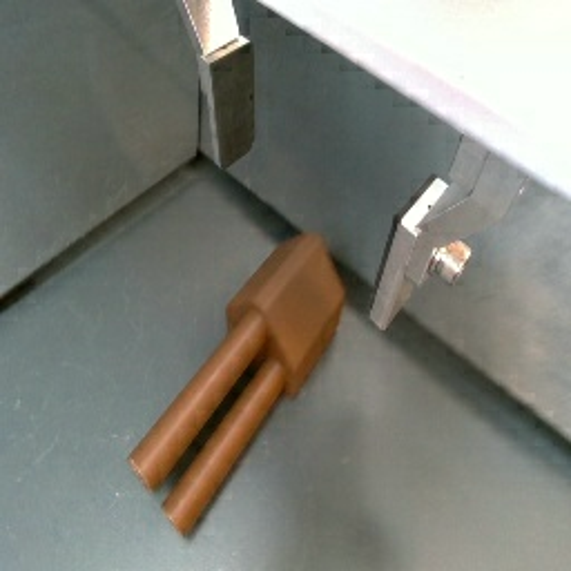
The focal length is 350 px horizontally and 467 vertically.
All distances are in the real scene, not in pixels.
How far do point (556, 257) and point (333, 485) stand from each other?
11.9cm

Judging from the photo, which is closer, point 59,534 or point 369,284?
point 59,534

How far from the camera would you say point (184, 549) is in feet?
0.419

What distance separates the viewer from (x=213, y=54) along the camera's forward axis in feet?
0.392

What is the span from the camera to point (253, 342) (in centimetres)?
13.7

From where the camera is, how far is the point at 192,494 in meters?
0.122

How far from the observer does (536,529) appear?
0.136 meters

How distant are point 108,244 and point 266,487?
13.9 cm

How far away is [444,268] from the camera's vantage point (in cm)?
11.4

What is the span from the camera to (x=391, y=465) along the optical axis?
146 millimetres

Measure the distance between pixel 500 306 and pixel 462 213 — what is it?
0.079 m

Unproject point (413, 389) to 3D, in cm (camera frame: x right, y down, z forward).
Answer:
(6.4, 3.6, 16.4)

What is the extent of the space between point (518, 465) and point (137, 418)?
0.165 m

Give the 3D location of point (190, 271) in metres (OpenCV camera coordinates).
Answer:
(-0.049, -0.007, 0.195)

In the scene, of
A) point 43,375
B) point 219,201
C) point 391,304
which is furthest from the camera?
point 219,201

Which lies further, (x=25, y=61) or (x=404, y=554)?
(x=25, y=61)

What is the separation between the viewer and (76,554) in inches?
4.94

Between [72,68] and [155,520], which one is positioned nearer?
[155,520]

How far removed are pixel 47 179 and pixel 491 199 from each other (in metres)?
0.202

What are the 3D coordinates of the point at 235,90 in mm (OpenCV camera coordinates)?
(-16, -55, 130)

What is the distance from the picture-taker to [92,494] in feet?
0.446

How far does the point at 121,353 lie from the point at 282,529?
0.096 metres

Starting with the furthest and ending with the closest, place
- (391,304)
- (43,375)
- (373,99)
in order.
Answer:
(373,99)
(43,375)
(391,304)
